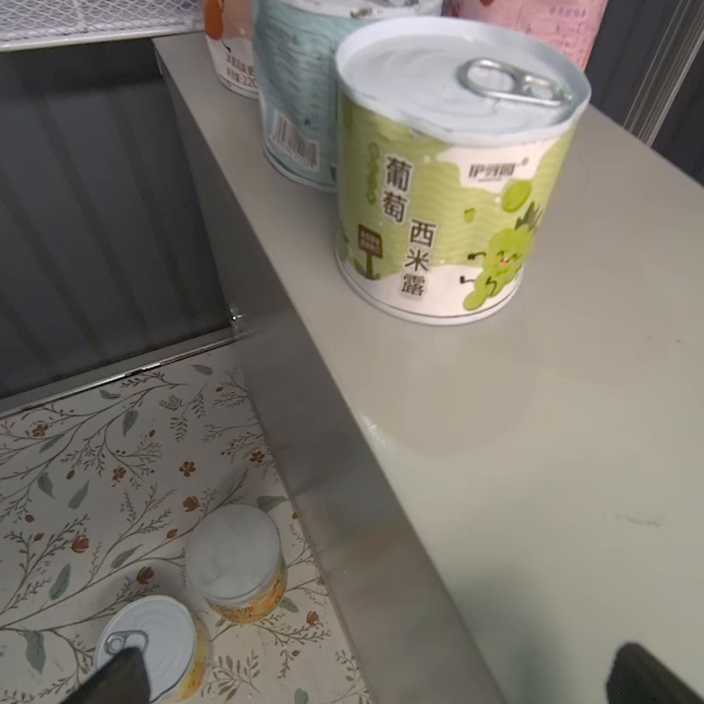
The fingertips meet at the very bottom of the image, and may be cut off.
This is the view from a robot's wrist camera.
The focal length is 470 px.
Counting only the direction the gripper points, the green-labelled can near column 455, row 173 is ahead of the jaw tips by 7.7 cm.
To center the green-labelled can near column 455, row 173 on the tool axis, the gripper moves 2.3 cm right and 8.3 cm up.
